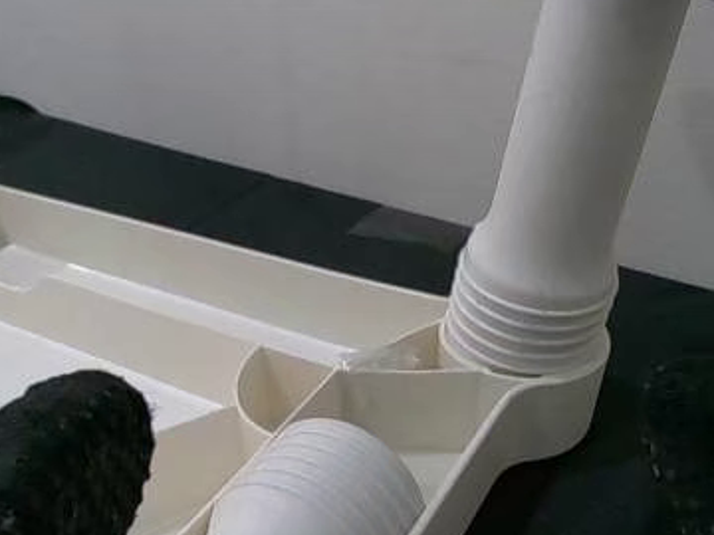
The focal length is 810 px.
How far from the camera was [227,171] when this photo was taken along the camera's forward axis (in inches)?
20.71

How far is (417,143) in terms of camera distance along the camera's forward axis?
1.470ft

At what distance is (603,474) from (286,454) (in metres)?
0.122

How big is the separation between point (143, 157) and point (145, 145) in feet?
0.071

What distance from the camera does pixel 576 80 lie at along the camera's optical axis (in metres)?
0.243

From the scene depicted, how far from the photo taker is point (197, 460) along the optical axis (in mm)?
265

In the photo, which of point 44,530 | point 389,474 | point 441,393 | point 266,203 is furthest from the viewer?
point 266,203

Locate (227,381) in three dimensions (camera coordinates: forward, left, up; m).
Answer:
(0.323, 0.052, -0.046)

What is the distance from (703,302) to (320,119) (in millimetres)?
233

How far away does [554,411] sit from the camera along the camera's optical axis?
0.919 ft

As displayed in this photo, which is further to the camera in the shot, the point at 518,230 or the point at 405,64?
the point at 405,64

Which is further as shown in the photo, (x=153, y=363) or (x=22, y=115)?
(x=22, y=115)

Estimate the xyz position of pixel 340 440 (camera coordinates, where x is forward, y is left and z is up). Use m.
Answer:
(0.233, 0.005, -0.051)

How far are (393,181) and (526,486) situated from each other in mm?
230

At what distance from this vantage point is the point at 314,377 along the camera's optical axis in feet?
0.964

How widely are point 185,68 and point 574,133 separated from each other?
0.340 metres

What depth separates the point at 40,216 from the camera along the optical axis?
42.0 centimetres

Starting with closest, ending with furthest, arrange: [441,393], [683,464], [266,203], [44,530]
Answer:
[44,530] < [683,464] < [441,393] < [266,203]

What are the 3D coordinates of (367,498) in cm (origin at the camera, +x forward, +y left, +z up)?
(22.0, -0.3, -6.4)

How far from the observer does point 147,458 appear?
99 millimetres

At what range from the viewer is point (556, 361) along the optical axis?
27.5 centimetres

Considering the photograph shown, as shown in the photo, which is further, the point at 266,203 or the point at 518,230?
the point at 266,203

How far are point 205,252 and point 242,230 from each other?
0.085m
